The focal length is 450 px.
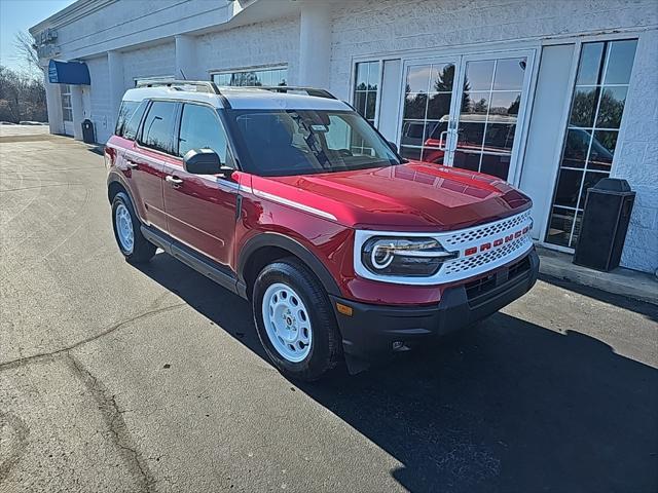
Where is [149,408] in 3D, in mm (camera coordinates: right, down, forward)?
(-1137, 1026, 2883)

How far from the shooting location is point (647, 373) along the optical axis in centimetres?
339

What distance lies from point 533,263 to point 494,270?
638 mm

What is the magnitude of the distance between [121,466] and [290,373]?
117cm

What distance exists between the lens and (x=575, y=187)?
588 cm

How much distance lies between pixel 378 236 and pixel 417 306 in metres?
0.45

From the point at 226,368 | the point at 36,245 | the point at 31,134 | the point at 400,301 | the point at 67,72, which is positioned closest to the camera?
the point at 400,301

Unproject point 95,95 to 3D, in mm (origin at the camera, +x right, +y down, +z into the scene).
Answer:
(-10783, -6991, 20969)

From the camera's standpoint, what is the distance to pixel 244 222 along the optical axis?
339 cm

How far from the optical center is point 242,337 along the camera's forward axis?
382 cm

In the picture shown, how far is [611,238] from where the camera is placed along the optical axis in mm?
5125

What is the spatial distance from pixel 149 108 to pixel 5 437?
3438mm

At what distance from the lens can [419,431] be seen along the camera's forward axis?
272 centimetres

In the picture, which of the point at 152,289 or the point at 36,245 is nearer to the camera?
the point at 152,289

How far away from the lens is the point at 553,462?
2492 millimetres

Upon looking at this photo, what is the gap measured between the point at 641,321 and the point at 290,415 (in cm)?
347

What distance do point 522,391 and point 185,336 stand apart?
8.63ft

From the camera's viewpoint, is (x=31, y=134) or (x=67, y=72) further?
(x=31, y=134)

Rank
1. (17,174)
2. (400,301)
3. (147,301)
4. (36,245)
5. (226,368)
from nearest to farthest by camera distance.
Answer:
(400,301), (226,368), (147,301), (36,245), (17,174)

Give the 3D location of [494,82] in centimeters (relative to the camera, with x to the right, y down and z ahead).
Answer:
(233, -232, 643)

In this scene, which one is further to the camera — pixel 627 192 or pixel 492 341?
pixel 627 192

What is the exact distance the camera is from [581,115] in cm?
563

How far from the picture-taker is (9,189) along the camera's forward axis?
9.95 m
